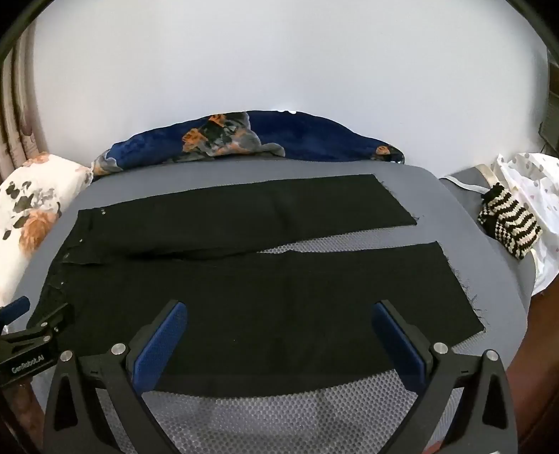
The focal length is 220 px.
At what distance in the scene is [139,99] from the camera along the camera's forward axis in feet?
1.734

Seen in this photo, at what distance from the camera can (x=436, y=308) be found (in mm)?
241

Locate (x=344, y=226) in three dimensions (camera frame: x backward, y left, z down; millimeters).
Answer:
(-376, -115, -2)

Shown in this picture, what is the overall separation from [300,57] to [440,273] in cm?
63.5

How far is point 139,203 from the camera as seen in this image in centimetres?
42.9

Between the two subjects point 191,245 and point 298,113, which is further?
point 298,113

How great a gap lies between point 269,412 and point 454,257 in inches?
15.61

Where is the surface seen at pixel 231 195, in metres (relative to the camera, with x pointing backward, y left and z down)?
(-0.445, 0.100, -0.067)

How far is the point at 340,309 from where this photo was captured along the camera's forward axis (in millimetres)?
256

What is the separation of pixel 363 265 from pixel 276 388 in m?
0.211

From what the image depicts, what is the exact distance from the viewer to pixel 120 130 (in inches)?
22.87

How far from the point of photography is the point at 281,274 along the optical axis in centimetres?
29.7

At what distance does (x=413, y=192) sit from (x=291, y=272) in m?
0.396

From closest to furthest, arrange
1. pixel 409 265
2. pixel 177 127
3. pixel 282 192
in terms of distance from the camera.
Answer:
pixel 409 265, pixel 282 192, pixel 177 127

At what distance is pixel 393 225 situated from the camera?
37.9 cm

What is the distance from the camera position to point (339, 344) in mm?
219

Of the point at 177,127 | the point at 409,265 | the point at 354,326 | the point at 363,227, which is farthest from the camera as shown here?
the point at 177,127

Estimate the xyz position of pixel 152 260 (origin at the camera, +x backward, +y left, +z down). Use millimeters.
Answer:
(-307, 206, 51)

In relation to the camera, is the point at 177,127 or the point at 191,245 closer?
the point at 191,245

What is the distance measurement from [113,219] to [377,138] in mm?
786

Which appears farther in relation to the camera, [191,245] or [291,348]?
[191,245]

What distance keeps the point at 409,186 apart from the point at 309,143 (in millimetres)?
289

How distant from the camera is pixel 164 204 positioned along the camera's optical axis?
42.3 cm
